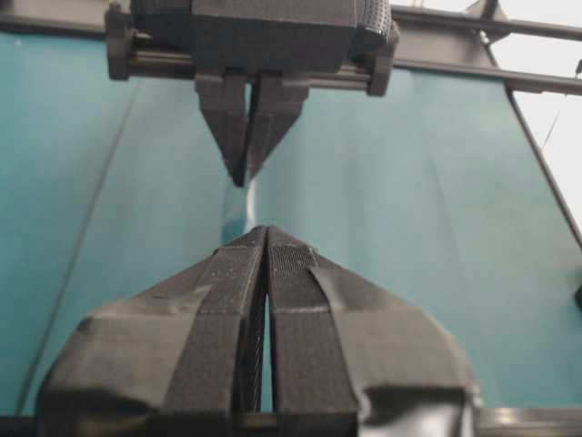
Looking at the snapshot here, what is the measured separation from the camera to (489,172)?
583 millimetres

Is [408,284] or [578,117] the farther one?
[578,117]

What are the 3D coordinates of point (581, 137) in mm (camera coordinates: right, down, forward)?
(344, -89, 658)

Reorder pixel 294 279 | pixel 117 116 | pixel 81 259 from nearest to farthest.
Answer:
pixel 294 279
pixel 81 259
pixel 117 116

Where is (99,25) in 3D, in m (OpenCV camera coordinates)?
(-0.219, -0.230, 0.699)

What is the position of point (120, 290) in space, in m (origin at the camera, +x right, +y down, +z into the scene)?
(-0.118, 0.056, 0.426)

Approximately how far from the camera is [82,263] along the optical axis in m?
0.440

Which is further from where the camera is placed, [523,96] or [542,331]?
[523,96]

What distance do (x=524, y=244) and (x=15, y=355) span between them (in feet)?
1.370

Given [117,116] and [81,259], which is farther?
[117,116]

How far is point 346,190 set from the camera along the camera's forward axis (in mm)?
535

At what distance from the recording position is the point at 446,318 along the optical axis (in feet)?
1.446

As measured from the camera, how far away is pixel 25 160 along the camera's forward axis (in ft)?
1.711

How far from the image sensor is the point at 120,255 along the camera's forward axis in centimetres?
45.1

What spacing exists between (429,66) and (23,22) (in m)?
0.493

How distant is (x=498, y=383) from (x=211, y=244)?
0.238m

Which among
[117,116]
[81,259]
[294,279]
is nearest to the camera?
[294,279]

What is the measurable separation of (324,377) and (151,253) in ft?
1.329

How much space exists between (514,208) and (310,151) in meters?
0.201

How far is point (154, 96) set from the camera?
2.022 ft

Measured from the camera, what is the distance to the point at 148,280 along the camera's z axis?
1.427 feet

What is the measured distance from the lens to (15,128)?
1.813ft

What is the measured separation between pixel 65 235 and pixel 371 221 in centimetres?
25.6
